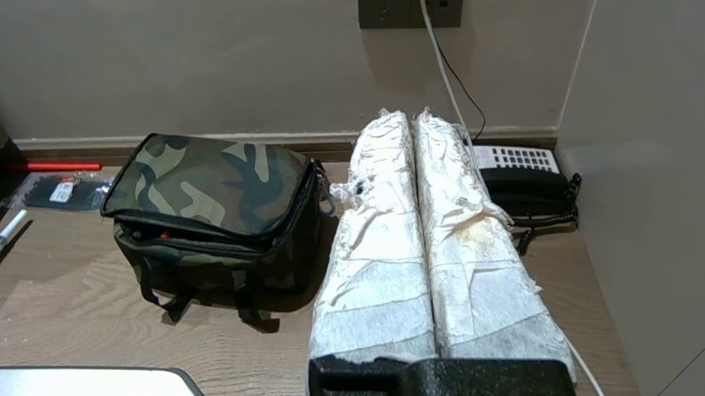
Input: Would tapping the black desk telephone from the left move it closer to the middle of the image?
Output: no
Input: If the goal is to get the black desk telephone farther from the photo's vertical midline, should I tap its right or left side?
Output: left
